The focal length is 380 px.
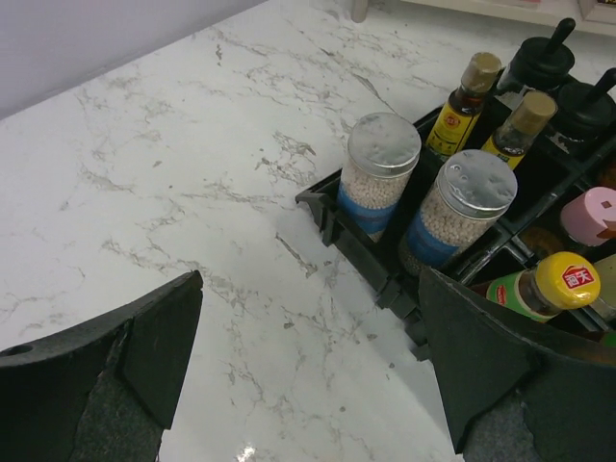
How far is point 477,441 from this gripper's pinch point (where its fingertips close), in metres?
0.077

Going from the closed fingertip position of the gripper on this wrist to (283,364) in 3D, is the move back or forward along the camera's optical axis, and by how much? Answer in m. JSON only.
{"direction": "forward", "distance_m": 0.218}

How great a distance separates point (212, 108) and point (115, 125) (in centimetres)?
12.2

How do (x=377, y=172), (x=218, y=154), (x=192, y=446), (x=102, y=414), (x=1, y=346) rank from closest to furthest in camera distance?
(x=102, y=414) < (x=377, y=172) < (x=192, y=446) < (x=1, y=346) < (x=218, y=154)

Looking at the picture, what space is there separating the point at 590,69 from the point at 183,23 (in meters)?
0.630

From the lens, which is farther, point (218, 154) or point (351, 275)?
point (218, 154)

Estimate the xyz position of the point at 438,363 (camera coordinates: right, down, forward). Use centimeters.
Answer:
(4.2, 4.4, 12.7)

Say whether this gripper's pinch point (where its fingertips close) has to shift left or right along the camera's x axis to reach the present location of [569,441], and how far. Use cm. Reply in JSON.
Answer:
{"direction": "right", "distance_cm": 4.6}

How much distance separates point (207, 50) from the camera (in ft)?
1.779

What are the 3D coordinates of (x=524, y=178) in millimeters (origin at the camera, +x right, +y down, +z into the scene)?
(244, -63, 434)

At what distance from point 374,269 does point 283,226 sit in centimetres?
12.7

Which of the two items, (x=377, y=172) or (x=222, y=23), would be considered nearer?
(x=377, y=172)

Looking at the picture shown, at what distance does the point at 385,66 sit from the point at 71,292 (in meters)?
0.499

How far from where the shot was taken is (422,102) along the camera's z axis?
1.741 feet

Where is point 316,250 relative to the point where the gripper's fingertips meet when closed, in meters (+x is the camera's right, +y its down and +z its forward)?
(0.004, 0.002, 0.272)

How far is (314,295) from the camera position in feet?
1.309

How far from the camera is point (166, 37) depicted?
1.771 feet

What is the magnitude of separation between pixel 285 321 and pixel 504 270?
0.731ft

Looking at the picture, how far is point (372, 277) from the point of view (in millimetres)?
376

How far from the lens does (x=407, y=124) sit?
308 mm

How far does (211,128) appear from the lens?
1.583 ft

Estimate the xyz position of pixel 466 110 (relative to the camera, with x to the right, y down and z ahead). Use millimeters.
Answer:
(155, -124, 381)

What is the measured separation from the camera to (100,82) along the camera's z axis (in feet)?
1.643

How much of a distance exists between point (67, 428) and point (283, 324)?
319mm

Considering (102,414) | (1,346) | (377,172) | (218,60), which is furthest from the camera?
(218,60)

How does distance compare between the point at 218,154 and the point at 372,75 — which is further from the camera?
the point at 372,75

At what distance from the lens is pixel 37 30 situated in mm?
428
